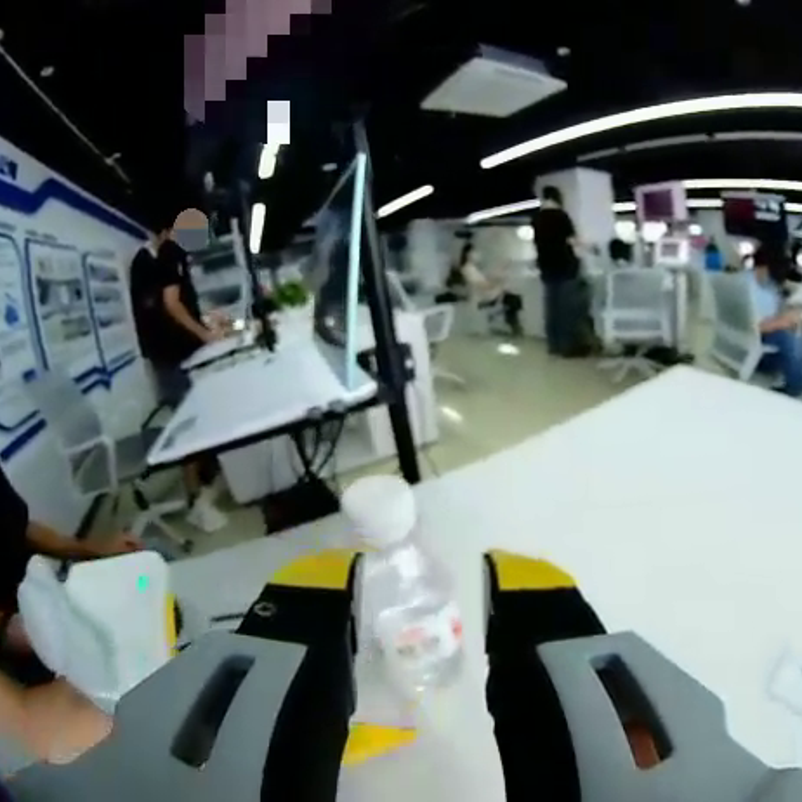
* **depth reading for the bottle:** 15.4 centimeters
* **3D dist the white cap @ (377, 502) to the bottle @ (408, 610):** 6.0 centimeters
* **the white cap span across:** 2.9 centimeters
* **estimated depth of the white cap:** 14.9 centimeters
